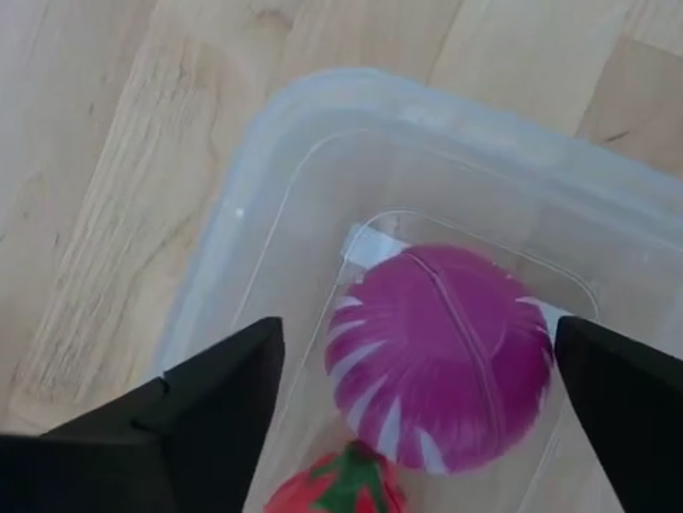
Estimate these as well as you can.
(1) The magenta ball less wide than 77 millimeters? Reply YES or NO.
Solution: YES
